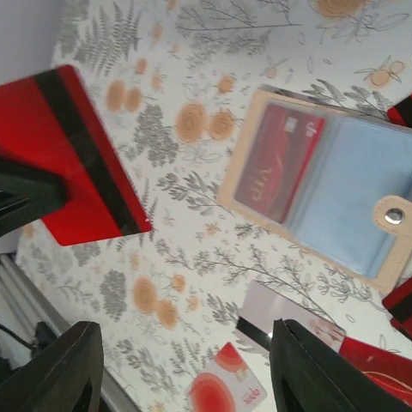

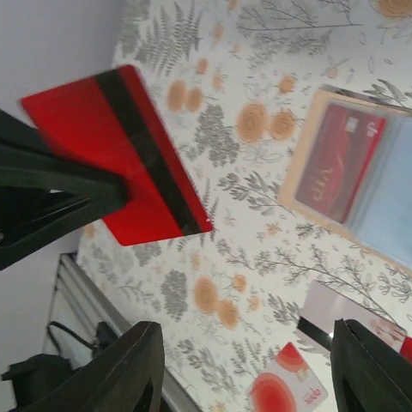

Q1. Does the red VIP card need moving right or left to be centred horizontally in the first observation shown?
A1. left

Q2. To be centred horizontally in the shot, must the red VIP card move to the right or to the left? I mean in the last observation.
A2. left

